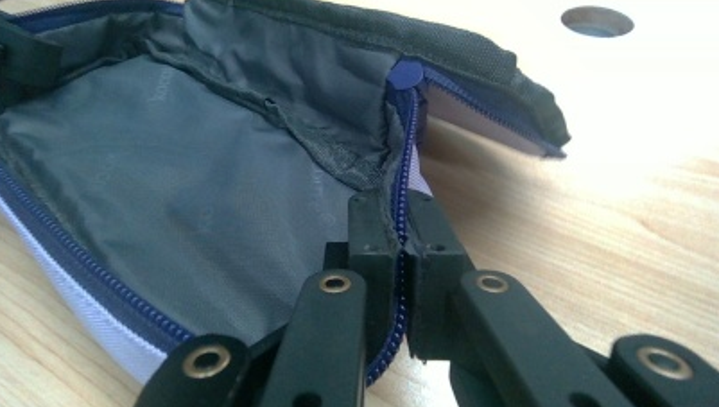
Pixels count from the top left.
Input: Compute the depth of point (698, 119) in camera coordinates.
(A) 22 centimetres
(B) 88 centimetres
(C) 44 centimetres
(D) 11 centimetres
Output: A
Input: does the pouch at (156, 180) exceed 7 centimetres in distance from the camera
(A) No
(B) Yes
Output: B
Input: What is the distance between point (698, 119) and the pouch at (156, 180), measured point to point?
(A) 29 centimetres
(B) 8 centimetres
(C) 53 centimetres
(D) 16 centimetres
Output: A
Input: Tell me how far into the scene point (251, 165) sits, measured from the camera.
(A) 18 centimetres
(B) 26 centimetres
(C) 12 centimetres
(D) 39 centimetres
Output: A
